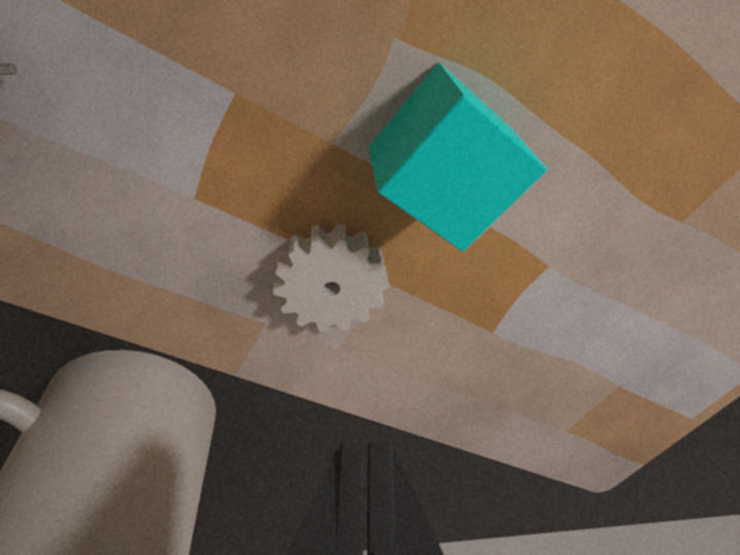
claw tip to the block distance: 80 millimetres.
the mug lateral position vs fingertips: 89 millimetres to the left.
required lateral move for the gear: Left.
